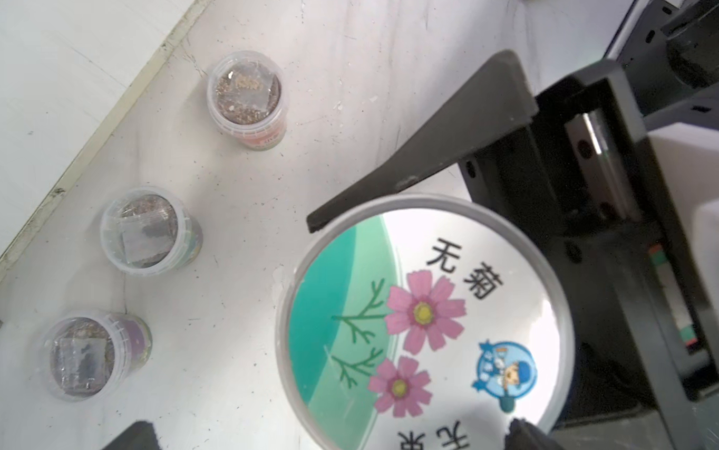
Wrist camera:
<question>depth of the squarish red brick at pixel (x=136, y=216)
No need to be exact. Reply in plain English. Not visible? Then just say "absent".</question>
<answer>absent</answer>
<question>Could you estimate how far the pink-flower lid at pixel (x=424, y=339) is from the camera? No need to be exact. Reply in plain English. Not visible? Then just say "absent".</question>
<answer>Depth: 10 cm.</answer>
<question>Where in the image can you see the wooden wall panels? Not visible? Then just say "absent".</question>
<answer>absent</answer>
